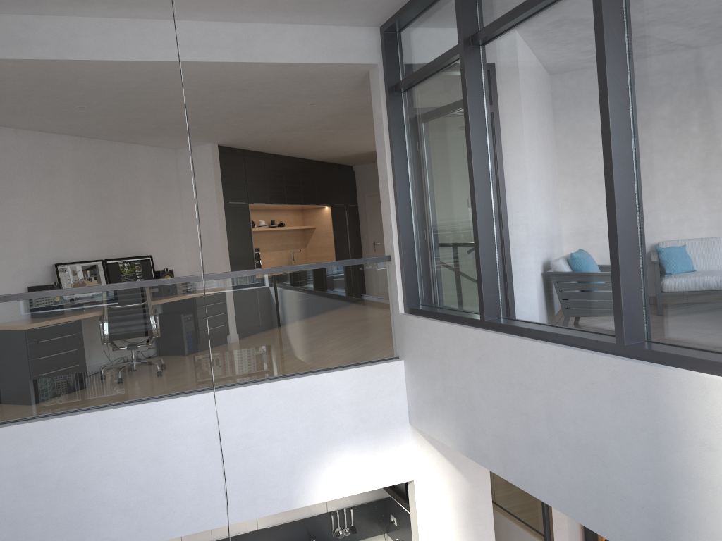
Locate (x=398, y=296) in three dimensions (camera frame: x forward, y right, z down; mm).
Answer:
(5310, 314, 225)

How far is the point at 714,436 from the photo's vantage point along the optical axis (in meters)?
2.50

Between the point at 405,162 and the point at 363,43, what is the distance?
103 cm

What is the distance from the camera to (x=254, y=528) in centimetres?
702

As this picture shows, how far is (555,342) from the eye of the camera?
3454 millimetres

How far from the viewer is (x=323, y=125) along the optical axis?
25.4 ft

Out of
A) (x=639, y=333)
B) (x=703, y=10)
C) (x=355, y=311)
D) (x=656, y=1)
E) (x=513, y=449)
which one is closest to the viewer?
(x=703, y=10)

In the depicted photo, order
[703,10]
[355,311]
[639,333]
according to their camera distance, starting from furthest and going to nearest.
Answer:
[355,311] > [639,333] > [703,10]

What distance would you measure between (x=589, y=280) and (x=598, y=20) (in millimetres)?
1291

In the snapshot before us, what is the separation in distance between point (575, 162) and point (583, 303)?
764 millimetres

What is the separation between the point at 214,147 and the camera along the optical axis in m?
8.41

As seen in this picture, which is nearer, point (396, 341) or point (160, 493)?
point (160, 493)

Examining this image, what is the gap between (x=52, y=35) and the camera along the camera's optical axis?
4.34 m

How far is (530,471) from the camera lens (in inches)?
147

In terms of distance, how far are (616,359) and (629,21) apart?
158cm

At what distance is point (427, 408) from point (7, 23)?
4.11 meters

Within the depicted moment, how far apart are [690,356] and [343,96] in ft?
14.7

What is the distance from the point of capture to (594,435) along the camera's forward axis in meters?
3.16

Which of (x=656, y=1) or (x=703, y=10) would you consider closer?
(x=703, y=10)

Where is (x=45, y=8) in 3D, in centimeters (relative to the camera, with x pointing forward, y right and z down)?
(421, -213, -177)

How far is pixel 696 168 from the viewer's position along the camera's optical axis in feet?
8.67

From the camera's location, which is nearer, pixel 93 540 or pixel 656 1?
pixel 656 1

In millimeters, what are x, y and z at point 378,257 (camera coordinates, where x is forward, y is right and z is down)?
(5321, 147, -111)
